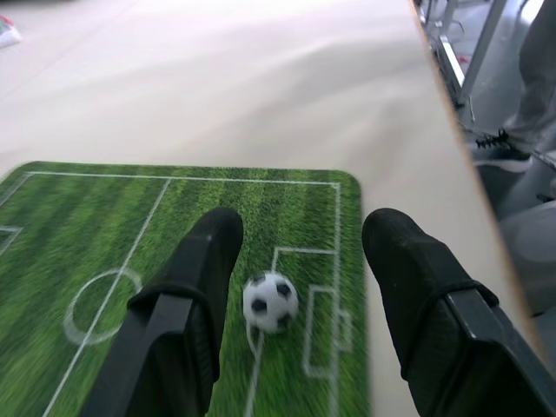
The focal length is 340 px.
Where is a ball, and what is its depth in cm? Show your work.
Position in the image: (271, 304)
Edge pixels: (270, 272), (270, 332)
Span in pixels = 332 - 272 = 60 px
True span ≈ 2.4 cm
Depth = focal length × true span / span in pixels = 340 × 2.4 / 60 = 13.6 cm
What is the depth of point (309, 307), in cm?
14.6
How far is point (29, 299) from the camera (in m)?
0.172
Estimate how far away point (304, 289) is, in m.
0.153
